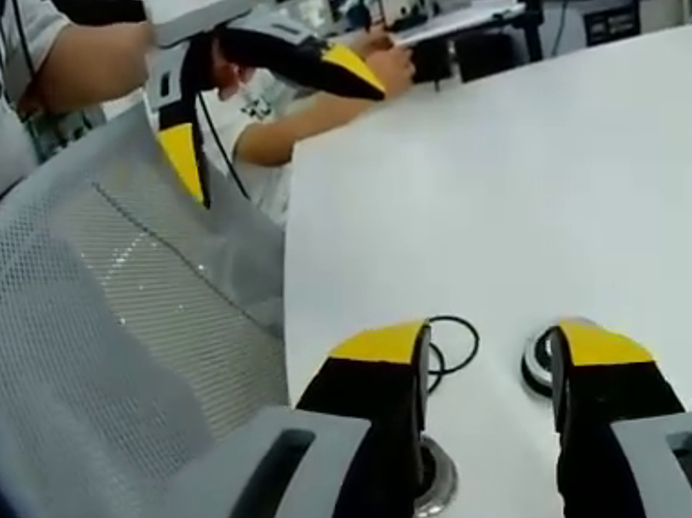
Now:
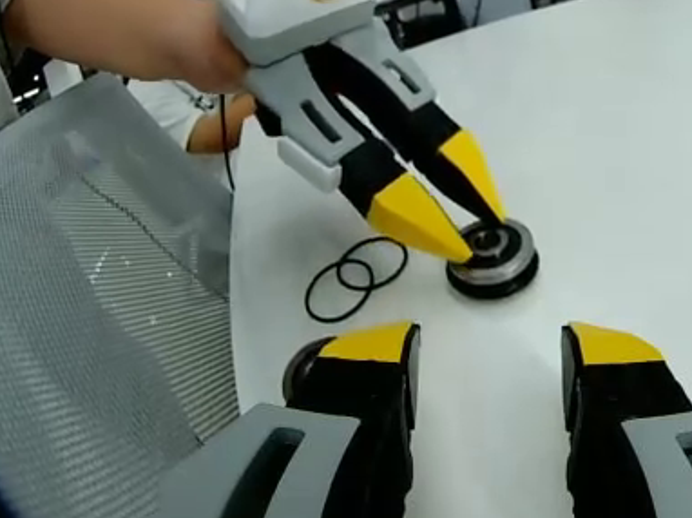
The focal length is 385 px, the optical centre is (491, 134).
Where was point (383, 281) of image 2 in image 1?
[453, 368]
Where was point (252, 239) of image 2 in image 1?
[311, 298]
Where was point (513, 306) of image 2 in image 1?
hidden
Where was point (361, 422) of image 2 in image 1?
on the gripper
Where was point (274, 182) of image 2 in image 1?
[332, 232]
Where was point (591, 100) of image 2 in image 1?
[660, 172]
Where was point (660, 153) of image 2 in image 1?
out of view
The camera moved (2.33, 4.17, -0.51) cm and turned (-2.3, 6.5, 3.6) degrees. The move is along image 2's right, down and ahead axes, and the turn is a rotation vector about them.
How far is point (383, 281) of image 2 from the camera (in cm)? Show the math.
Match in image 1: (453, 368)
Lens distortion: too large to triangulate
Depth by eye ≈ 18.6 cm
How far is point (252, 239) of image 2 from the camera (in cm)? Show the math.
Match in image 1: (311, 298)
Lens distortion: too large to triangulate
Depth by eye ≈ 23.2 cm
